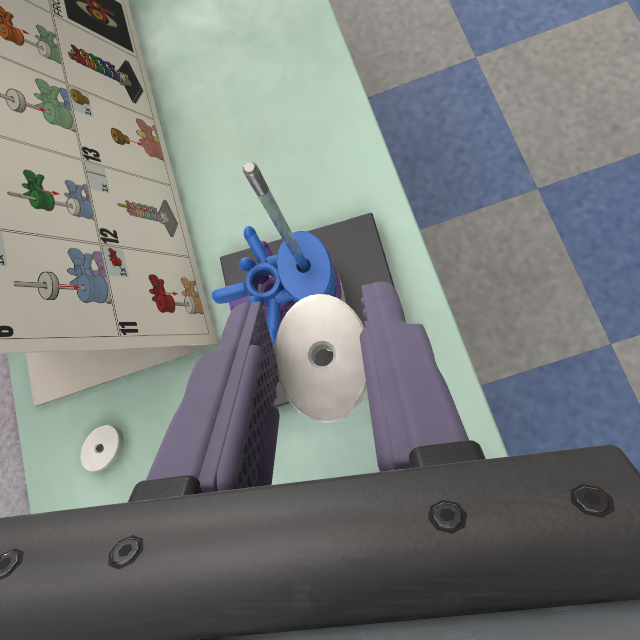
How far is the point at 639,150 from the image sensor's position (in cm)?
121.1

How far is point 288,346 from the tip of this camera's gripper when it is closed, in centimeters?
1.2

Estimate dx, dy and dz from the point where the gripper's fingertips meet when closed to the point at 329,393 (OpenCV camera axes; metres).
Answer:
(0.004, 0.021, -0.004)

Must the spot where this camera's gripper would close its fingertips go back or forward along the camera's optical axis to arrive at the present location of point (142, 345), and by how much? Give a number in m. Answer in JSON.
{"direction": "forward", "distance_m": 0.207}

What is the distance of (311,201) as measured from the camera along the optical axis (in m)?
0.443

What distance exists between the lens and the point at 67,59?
0.414m

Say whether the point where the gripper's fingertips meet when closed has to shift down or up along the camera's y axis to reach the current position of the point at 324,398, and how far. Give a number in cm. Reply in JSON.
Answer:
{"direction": "down", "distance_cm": 2.3}

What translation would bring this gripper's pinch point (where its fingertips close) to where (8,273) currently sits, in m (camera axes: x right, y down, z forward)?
(-0.209, -0.034, 0.150)

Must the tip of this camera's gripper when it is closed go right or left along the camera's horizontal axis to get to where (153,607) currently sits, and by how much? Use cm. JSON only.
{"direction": "left", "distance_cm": 1.9}

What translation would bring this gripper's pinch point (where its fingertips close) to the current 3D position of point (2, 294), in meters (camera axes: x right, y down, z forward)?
(-0.207, -0.020, 0.142)

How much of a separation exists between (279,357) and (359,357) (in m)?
0.027

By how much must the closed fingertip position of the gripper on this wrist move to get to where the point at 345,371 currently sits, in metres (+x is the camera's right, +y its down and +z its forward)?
(0.009, 0.014, -0.003)

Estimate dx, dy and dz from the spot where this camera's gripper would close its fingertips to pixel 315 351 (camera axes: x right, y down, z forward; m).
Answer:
(-0.001, 0.008, 0.006)

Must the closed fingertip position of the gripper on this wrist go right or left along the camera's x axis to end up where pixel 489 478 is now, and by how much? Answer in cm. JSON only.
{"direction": "right", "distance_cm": 2.4}

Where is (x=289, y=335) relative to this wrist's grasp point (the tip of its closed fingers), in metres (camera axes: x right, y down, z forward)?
(-0.010, 0.002, 0.003)

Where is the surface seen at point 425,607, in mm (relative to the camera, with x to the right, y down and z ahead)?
(11, 31, 49)

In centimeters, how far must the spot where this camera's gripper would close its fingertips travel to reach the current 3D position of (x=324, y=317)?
0.5

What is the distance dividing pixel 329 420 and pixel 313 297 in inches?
1.68

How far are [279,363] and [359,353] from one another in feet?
0.090

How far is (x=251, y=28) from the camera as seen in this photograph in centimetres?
49.2
